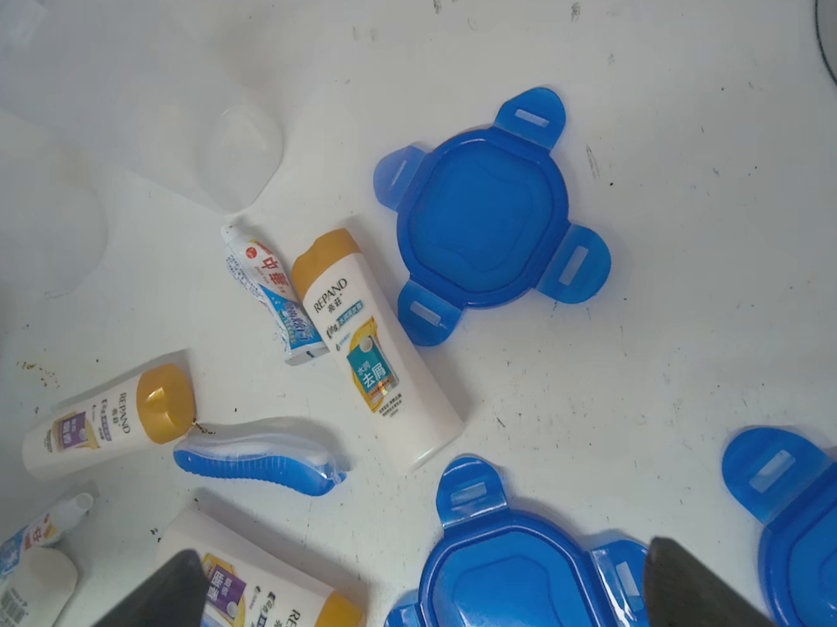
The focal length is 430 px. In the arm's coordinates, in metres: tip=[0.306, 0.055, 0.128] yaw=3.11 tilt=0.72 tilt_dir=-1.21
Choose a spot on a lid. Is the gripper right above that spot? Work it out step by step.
Lid: at (517, 613)
Where the gripper would land: (477, 487)
Offset right in the picture ≈ 0.015 m
Offset up in the picture ≈ -0.047 m
Picture right, in the arm's axes = (cos(yaw), sin(yaw)) = (cos(3.11), sin(3.11)) = (-1.000, 0.032)
Picture up, in the arm's axes = (-sin(yaw), cos(yaw)) = (-0.032, -1.000)
Move = offset right × picture right + offset up × picture up = 0.015 × (-1.000, 0.032) + (-0.047) × (-0.032, -1.000) = (-0.013, 0.047) m
Target = tip + move = (0.306, 0.055) + (-0.013, 0.047) = (0.293, 0.102) m
Distance to move = √((-0.013)² + 0.047²) = 0.049 m
Lined up (within 0.02 m)? 0.049 ≥ 0.02, so no
